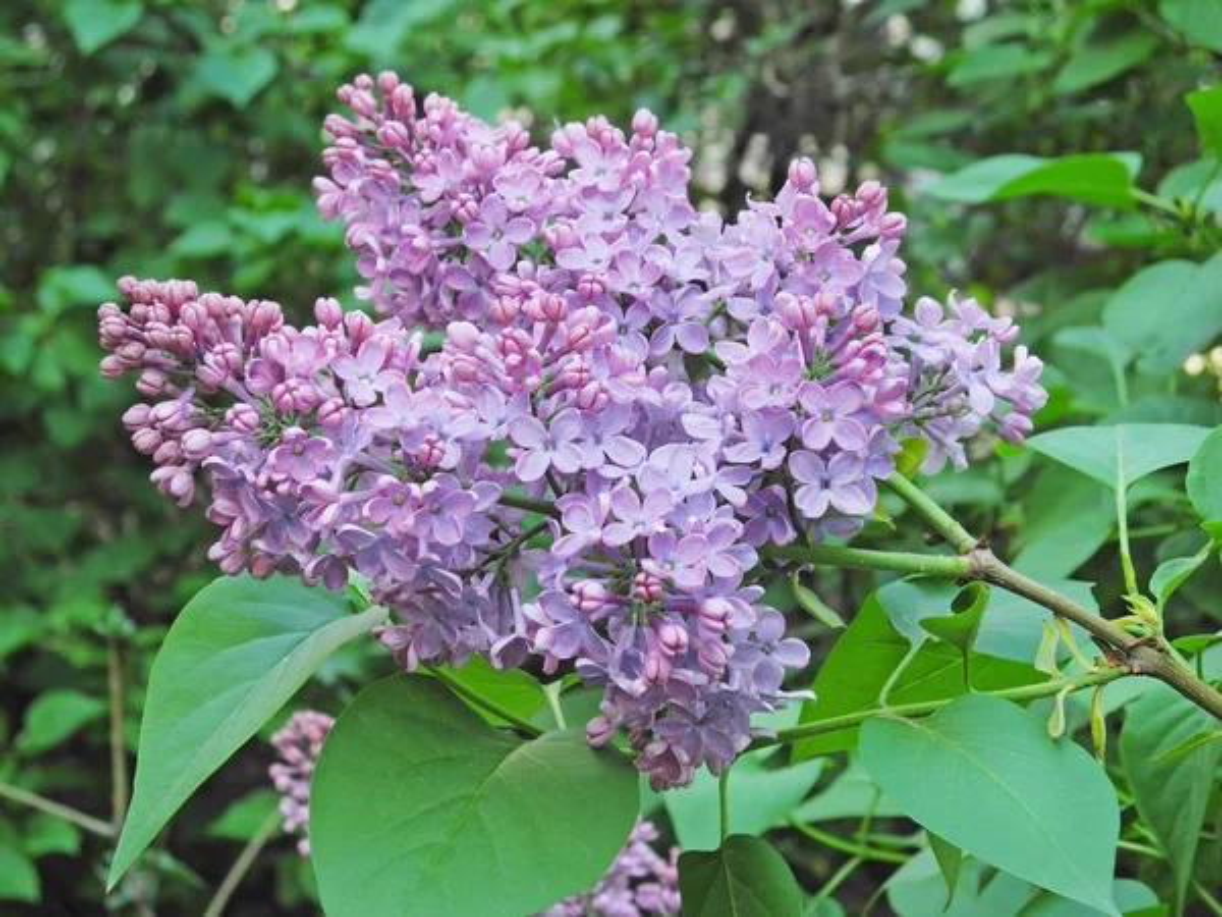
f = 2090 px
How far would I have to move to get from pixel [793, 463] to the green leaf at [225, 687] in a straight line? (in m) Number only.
0.118
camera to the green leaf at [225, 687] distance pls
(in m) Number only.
0.401
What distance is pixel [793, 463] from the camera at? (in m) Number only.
0.376
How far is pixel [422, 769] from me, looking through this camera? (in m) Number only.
0.387
